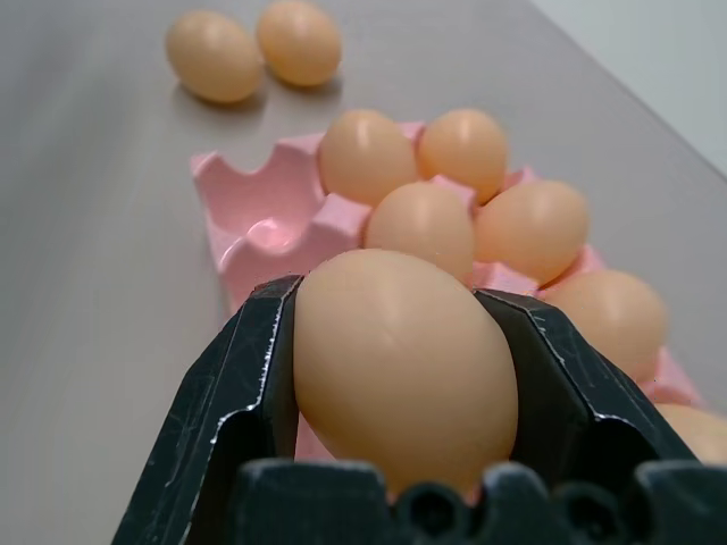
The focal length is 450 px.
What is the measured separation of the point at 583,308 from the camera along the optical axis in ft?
0.46

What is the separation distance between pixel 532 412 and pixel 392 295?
0.093 ft

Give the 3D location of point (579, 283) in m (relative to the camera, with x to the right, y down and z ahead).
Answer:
(0.073, 0.004, 0.147)

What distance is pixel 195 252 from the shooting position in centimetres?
17.5

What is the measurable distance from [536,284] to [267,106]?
6.29 inches

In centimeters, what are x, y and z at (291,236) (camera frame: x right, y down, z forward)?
(-2.6, -1.4, 17.5)

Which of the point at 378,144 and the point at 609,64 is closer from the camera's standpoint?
the point at 378,144

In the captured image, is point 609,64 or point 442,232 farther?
point 609,64

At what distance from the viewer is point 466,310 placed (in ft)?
0.25

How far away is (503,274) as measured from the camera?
158 millimetres

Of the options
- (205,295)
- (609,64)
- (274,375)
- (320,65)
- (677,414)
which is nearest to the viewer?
(274,375)

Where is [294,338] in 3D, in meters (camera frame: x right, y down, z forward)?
(-0.011, 0.012, 0.077)

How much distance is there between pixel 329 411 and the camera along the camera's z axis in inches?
2.87

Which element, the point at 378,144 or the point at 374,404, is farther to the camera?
the point at 378,144

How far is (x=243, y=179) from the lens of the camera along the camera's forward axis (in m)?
0.18

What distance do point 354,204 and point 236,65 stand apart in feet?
0.34

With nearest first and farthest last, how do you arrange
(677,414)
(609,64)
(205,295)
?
(677,414)
(205,295)
(609,64)

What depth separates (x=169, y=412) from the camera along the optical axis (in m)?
0.06

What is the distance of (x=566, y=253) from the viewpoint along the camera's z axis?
0.16 meters

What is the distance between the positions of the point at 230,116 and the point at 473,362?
195 millimetres

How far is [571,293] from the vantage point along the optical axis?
0.15 metres

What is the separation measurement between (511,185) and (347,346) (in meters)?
0.13

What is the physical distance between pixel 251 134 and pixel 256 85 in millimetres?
30
